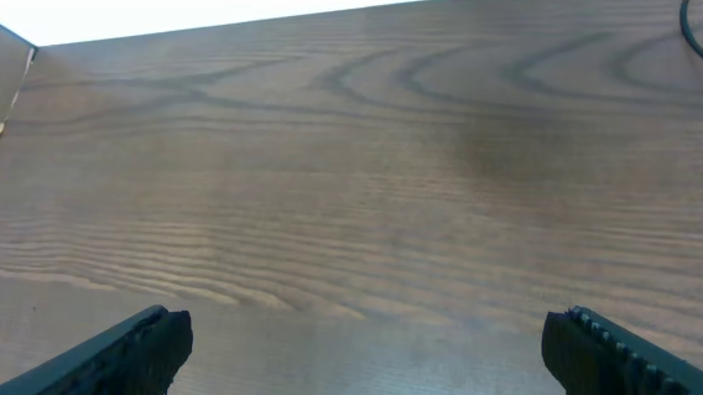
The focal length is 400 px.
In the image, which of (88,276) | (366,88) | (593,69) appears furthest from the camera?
(88,276)

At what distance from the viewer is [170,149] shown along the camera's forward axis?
504 millimetres

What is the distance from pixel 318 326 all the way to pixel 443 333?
0.383ft

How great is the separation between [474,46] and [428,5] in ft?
0.26

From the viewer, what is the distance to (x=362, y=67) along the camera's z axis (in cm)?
45.2

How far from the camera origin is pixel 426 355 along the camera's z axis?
34.8 centimetres

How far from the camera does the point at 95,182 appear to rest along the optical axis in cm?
52.6

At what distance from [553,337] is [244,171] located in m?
0.41

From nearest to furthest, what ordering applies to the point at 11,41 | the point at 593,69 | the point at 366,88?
the point at 593,69 → the point at 366,88 → the point at 11,41

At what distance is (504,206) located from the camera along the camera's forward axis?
0.36 m

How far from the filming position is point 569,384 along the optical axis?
0.08 metres

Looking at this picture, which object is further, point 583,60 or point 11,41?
point 11,41

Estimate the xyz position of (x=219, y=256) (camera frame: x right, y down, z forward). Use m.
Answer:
(-0.141, 0.063, 0.439)

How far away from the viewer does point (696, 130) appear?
329 millimetres

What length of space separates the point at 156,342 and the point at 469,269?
312 millimetres

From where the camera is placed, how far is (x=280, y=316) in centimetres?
39.9

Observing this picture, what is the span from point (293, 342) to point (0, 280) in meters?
0.41

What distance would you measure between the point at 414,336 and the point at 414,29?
1.065ft

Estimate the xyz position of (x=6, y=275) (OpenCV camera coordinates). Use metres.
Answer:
(-0.436, 0.098, 0.526)

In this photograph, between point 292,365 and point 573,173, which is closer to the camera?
point 573,173

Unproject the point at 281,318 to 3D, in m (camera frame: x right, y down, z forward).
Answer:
(-0.068, 0.118, 0.398)

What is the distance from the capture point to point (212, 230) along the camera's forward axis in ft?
1.48

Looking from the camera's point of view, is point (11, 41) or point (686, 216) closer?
point (686, 216)
